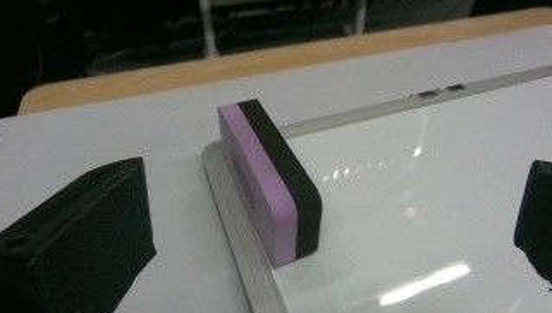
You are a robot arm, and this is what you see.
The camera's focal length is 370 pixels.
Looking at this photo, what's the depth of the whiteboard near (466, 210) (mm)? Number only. 245
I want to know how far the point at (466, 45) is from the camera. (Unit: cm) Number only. 45.1
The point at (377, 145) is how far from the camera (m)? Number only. 0.299
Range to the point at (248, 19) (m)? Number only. 2.122
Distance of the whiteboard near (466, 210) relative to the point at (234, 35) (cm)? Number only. 188.7
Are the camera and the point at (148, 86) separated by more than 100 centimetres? no
